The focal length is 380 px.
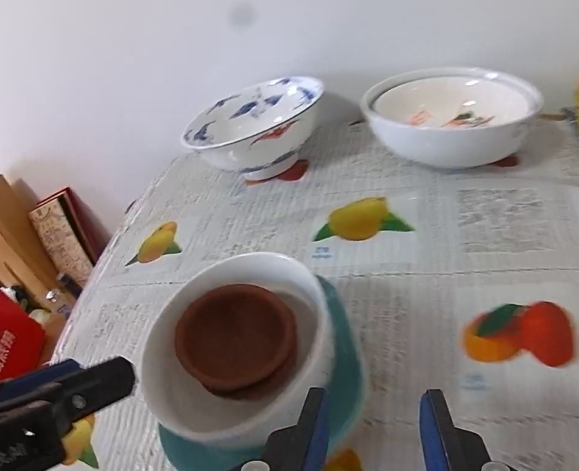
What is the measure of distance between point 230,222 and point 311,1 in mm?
306

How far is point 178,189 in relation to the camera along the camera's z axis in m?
0.522

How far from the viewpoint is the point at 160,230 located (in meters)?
0.456

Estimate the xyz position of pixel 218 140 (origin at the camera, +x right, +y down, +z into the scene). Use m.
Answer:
(-0.099, -0.130, 0.497)

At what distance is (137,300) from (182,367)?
187mm

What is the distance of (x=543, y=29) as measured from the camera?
36.0 cm

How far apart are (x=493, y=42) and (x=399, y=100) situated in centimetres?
15.9

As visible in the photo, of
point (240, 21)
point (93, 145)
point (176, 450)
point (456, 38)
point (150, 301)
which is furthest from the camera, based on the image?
point (93, 145)

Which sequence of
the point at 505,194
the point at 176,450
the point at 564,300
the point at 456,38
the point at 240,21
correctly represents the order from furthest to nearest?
the point at 240,21 → the point at 456,38 → the point at 505,194 → the point at 564,300 → the point at 176,450

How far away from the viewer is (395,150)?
36.7cm

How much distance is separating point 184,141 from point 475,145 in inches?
12.41

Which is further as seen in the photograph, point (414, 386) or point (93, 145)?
point (93, 145)

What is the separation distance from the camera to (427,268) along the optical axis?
0.280m

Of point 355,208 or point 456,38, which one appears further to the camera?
point 456,38

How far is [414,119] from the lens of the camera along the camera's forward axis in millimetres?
435

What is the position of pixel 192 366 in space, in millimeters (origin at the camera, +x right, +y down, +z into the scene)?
(-57, 70, 197)

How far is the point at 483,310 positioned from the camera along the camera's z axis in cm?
23.5

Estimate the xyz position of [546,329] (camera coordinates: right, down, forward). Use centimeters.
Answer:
(17.3, 5.9, 20.5)

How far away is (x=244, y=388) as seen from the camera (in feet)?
0.616

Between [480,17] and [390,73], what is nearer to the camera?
[480,17]

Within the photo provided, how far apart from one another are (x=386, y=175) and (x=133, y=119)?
0.460 metres

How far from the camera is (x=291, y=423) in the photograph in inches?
6.67

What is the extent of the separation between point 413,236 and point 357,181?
0.110 meters
